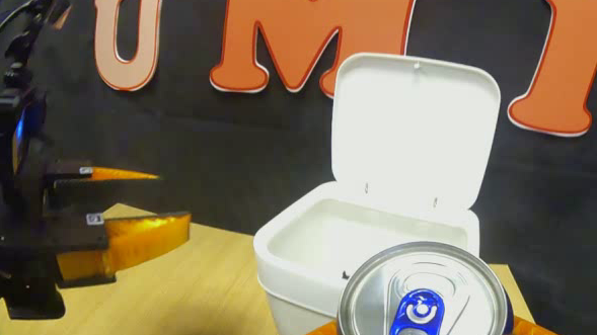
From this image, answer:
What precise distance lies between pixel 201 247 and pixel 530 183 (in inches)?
26.53

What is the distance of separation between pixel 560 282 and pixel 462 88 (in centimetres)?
55.0

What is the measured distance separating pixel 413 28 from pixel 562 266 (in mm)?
601

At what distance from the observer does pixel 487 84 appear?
10.95 inches

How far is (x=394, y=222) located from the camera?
374mm

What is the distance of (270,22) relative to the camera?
0.457m

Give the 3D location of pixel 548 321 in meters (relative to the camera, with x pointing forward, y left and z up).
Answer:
(0.481, -0.515, -0.401)

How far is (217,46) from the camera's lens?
1.660ft

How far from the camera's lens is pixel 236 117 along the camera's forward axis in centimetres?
57.0

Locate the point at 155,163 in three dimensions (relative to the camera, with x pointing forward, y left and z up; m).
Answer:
(0.709, 0.342, 0.014)

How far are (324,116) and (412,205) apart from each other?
22.9cm

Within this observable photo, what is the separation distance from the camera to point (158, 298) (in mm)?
516

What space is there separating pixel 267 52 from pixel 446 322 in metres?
0.486

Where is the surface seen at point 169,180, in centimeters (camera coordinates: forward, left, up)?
(72.3, 30.9, -3.0)

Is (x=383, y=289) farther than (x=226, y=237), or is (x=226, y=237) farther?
(x=226, y=237)

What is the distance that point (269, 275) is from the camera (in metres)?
0.256

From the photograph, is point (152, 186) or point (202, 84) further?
point (152, 186)

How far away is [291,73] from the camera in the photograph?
0.491 meters

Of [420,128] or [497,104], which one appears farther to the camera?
[420,128]

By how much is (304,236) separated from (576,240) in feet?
1.774

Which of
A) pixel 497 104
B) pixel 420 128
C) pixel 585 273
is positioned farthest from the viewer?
pixel 585 273

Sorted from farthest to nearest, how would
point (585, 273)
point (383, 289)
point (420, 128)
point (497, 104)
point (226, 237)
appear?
point (226, 237) → point (585, 273) → point (420, 128) → point (497, 104) → point (383, 289)

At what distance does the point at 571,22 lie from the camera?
0.979 ft
